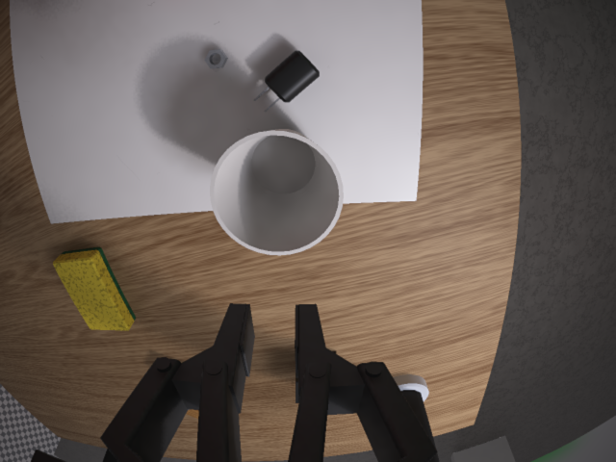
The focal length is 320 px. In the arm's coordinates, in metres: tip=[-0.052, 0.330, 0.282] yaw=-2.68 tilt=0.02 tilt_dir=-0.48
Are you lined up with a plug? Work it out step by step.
Plug: pixel (291, 77)
Going straight down, the gripper lands at: (292, 164)
Error right in the picture ≈ 0.000 m
Error up in the picture ≈ 0.076 m
Picture right, in the arm's axes = (cos(yaw), sin(yaw)) = (cos(-2.68), sin(-2.68)) = (-0.895, -0.445)
Picture up, in the arm's axes = (-sin(yaw), cos(yaw)) = (0.445, -0.895)
Move = error right × picture right + error up × picture up = 0.000 × (-0.895, -0.445) + 0.076 × (0.445, -0.895) = (0.034, -0.068) m
Goal = tip + move = (-0.052, 0.330) + (0.034, -0.068) = (-0.018, 0.262) m
Distance to move = √(0.034² + (-0.068)²) = 0.076 m
Lined up (within 0.02 m)? 0.076 ≥ 0.02, so no
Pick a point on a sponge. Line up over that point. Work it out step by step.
Sponge: pixel (94, 289)
Going straight down, the gripper lands at: (292, 164)
Error right in the picture ≈ -0.244 m
Error up in the picture ≈ -0.134 m
Picture right, in the arm's axes = (cos(yaw), sin(yaw)) = (cos(-2.68), sin(-2.68)) = (-0.895, -0.445)
Picture up, in the arm's axes = (-sin(yaw), cos(yaw)) = (0.445, -0.895)
Move = error right × picture right + error up × picture up = -0.244 × (-0.895, -0.445) + (-0.134) × (0.445, -0.895) = (0.159, 0.229) m
Goal = tip + move = (-0.052, 0.330) + (0.159, 0.229) = (0.107, 0.559) m
Distance to move = √(0.159² + 0.229²) = 0.279 m
Lined up to begin with (within 0.02 m)? 0.279 ≥ 0.02, so no
